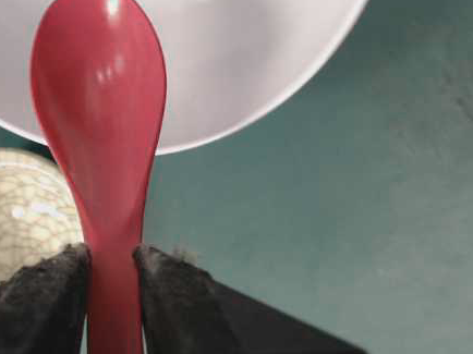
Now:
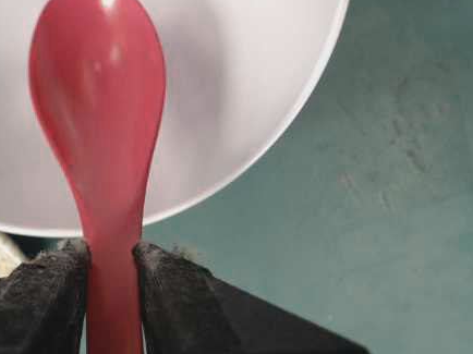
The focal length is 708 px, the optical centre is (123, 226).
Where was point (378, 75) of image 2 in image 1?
[430, 23]
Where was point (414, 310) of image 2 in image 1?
[465, 264]
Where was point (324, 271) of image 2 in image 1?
[375, 223]
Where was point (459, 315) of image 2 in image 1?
out of view
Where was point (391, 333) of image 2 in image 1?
[442, 288]
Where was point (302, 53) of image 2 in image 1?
out of view
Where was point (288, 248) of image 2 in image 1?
[340, 199]
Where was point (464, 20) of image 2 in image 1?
out of view
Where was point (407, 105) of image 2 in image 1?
[457, 52]
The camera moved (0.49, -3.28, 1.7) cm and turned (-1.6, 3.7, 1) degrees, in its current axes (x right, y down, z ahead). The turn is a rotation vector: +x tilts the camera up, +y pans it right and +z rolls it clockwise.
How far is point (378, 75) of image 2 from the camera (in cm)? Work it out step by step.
In image 1: (430, 23)
Lens distortion: small
With the camera's turn undone = (430, 23) rotated by (1.6, -3.7, -1) degrees = (376, 2)
Disparity in y = 2 - 75 = -73 px
Pixels from centre = 2 - 226 = -224 px
Depth = (focal length × move down - pixels from centre × move ahead) / disparity = (708 × (-3.28) - (-224) × 1.7) / (-73) = (-2322.24 - (-380.8)) / (-73) = -1941.44 / (-73) = 26.6 cm
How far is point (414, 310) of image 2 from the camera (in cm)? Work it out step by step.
In image 1: (465, 264)
Lens distortion: small
With the camera's turn undone = (465, 264) rotated by (1.6, -3.7, -1) degrees = (410, 238)
Disparity in y = 238 - 310 = -72 px
Pixels from centre = 238 - 226 = 12 px
Depth = (focal length × move down - pixels from centre × move ahead) / disparity = (708 × (-3.28) - 12 × 1.7) / (-72) = (-2322.24 - 20.4) / (-72) = -2342.64 / (-72) = 32.5 cm
